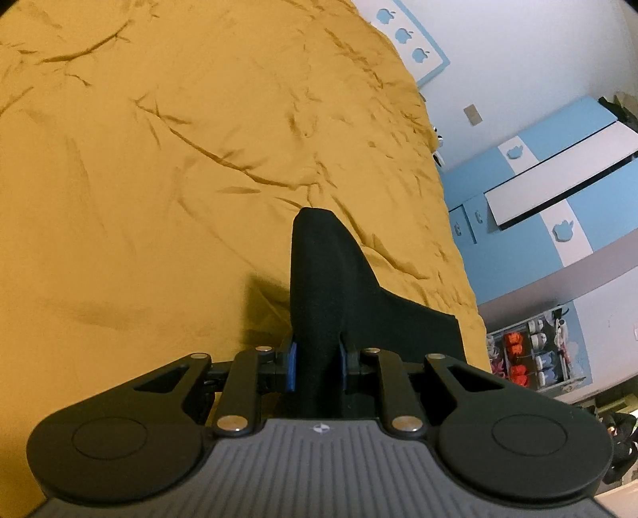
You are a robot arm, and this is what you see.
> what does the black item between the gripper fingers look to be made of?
fabric
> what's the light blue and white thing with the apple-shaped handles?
a drawer unit
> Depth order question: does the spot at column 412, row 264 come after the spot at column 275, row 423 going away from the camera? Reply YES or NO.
YES
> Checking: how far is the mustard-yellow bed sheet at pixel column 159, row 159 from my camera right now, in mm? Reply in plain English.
Around 175 mm.
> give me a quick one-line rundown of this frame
A gripper is at a black piece of fabric on a bed with a mustard-yellow cover, with blue and white bedroom furniture in the background.
